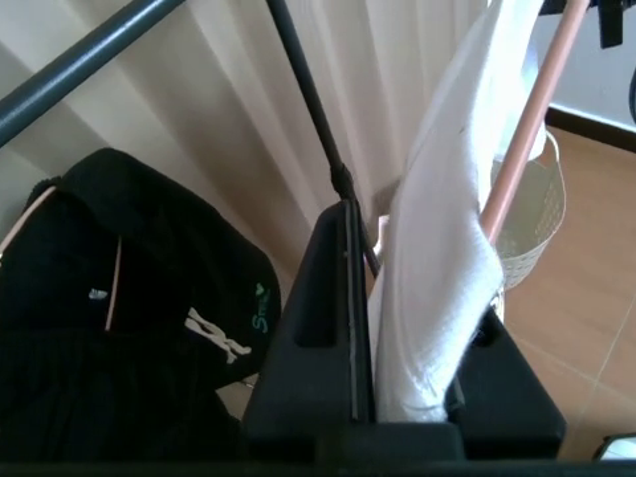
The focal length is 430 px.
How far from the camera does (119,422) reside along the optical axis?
407mm

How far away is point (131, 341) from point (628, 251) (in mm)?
1474

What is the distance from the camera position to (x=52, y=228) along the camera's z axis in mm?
425

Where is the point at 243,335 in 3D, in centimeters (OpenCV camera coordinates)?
(-12.1, 15.9, 70.3)

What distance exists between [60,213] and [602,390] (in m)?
1.351

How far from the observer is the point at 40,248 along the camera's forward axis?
1.352ft

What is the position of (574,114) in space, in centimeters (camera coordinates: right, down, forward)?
(92.3, -44.7, 146.4)

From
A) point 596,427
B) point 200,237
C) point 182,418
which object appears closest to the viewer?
point 182,418

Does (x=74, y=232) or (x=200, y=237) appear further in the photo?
(x=200, y=237)

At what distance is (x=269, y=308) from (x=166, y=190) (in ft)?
1.101

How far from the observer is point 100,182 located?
1.552 ft

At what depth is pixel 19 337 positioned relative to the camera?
13.55 inches

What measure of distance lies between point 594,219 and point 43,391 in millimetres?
1566

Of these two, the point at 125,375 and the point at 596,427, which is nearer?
the point at 125,375

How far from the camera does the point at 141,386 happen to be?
0.435m

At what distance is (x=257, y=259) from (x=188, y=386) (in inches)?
13.45

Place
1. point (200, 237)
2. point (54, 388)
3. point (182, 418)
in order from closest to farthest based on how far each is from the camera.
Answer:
point (54, 388) < point (182, 418) < point (200, 237)

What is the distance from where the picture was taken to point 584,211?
4.606 ft

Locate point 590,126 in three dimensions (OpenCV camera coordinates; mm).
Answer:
(978, -403, 1456)

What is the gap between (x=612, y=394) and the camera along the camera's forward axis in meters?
1.128

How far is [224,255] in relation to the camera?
0.709 meters

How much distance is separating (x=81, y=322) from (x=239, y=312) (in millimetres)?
305
